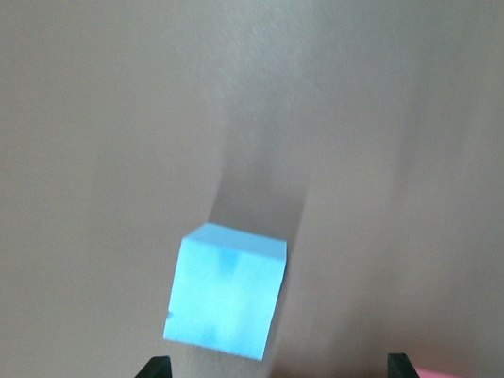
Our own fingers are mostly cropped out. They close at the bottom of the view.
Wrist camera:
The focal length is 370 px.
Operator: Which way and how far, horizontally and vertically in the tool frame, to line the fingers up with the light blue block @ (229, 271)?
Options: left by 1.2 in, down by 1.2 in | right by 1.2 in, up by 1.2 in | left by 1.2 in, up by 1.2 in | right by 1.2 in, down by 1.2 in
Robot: left by 1.2 in, up by 1.2 in
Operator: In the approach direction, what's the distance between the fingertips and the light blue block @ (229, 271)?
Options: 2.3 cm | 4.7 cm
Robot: 4.7 cm
